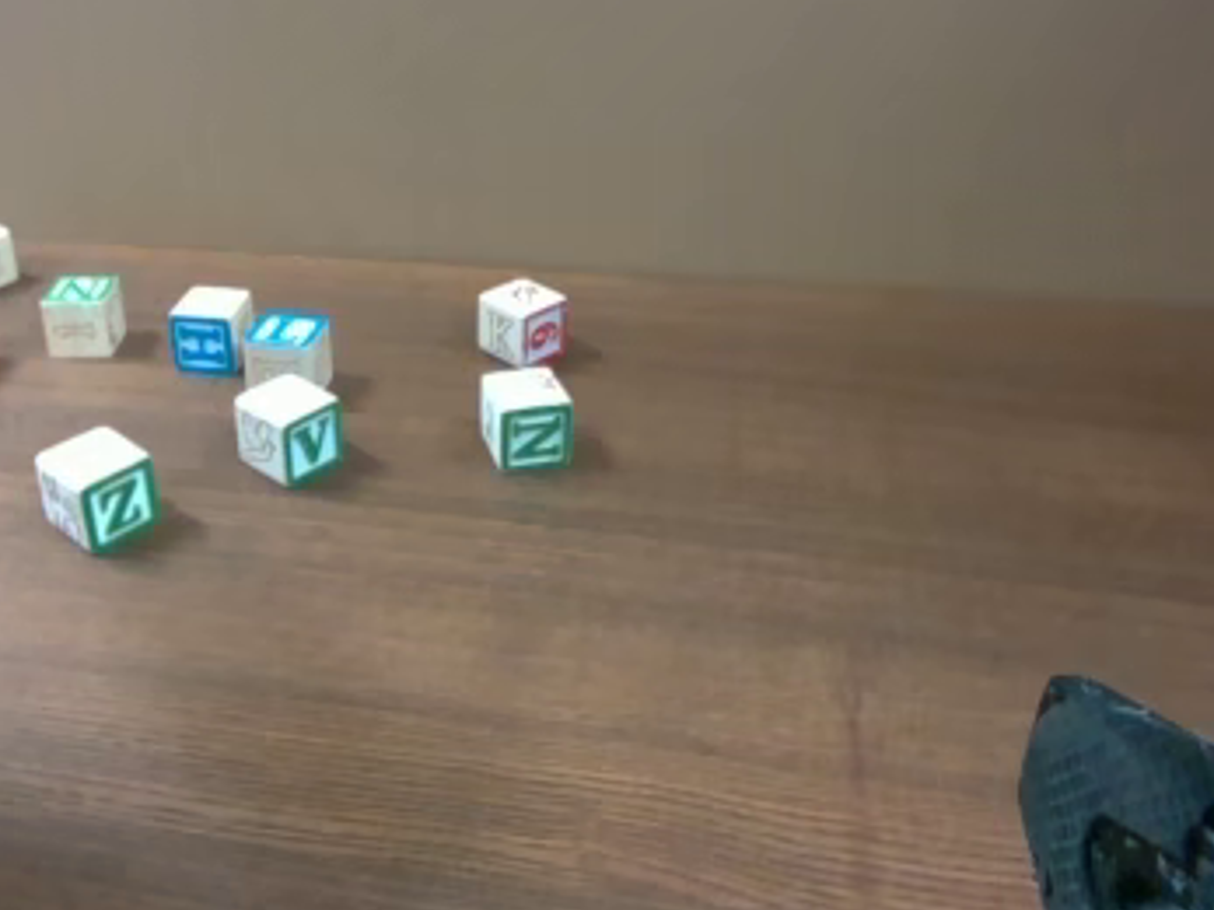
### If you index the photo as a matrix with rows counted from the top, does the pale cube seen at column 96, row 470 sit in an earlier row than the top block seen at column 516, row 313?
No.

### Moving a pointer leftward across the image, is the top block seen at column 516, row 313 reached after the pale cube seen at column 96, row 470?
No.

### If x runs from the photo's left edge rightward, is the top block seen at column 516, row 313's x minus the pale cube seen at column 96, row 470's x positive?
Yes.

